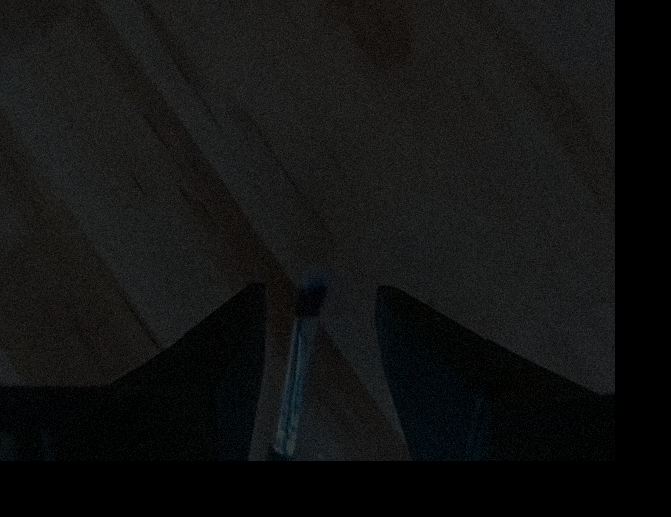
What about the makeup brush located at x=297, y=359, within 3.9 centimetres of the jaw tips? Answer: yes
